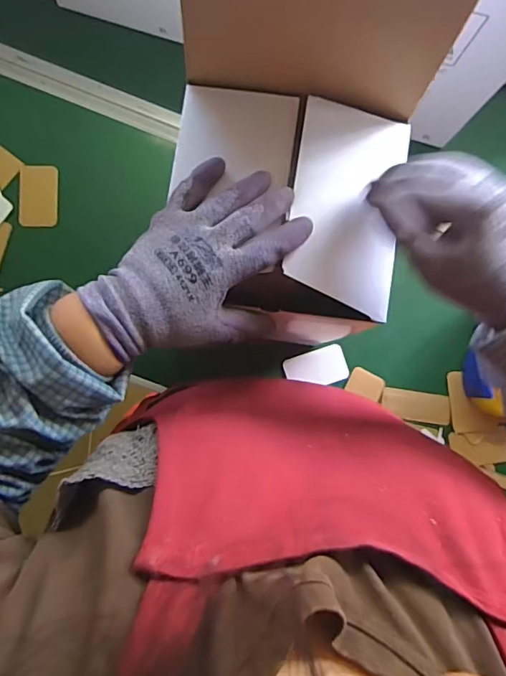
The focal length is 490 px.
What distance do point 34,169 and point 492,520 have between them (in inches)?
26.40

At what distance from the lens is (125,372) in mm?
363

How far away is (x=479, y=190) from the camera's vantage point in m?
0.315

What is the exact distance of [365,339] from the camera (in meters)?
0.680

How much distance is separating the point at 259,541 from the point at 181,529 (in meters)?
0.043

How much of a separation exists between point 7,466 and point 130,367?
0.340 ft

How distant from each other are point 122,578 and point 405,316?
0.541m

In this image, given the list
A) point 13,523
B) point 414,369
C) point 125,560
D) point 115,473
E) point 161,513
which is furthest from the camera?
point 414,369

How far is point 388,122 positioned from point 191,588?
376mm

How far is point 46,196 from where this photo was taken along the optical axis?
0.666m

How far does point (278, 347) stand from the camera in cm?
67.2

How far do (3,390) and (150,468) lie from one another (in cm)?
11.2

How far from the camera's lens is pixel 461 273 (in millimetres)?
322

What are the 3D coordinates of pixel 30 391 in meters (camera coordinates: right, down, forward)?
(-0.142, 0.034, 0.311)

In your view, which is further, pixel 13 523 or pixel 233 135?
pixel 233 135

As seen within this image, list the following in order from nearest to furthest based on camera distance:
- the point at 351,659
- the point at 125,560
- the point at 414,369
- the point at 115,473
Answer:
the point at 351,659 < the point at 125,560 < the point at 115,473 < the point at 414,369

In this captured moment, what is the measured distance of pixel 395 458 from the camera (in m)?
0.329

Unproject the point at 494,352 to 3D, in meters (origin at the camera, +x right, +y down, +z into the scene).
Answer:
(0.167, 0.010, 0.338)

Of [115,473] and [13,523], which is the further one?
[13,523]

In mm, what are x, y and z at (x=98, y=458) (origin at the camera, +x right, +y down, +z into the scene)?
(-99, 78, 314)

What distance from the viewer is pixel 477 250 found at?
312 millimetres

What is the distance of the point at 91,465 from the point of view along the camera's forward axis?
1.007 ft

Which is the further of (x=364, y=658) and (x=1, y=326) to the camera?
(x=1, y=326)
